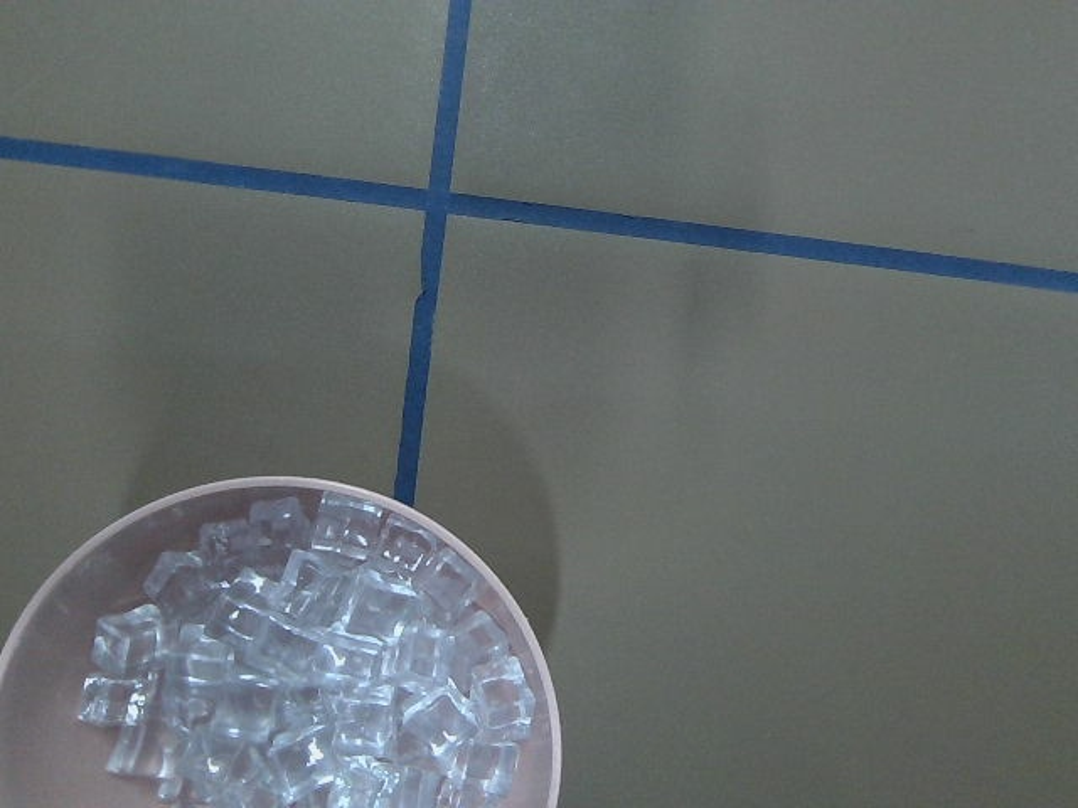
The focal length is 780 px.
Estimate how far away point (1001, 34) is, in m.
0.39
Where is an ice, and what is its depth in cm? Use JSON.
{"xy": [125, 643], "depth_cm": 31.3}
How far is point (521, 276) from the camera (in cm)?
37.2
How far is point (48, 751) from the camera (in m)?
0.29
